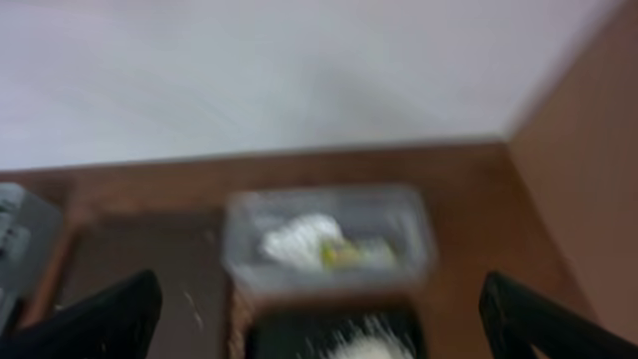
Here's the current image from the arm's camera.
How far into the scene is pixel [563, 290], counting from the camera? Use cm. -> Depth: 56.0 centimeters.
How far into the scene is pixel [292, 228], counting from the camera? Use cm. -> Depth: 59.2 centimeters.
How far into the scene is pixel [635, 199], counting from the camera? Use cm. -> Depth: 46.6 centimeters.
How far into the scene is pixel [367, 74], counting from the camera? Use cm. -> Depth: 56.7 centimeters.
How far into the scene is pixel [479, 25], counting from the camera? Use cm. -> Depth: 50.9 centimeters.
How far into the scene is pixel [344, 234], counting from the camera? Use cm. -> Depth: 60.6 centimeters.
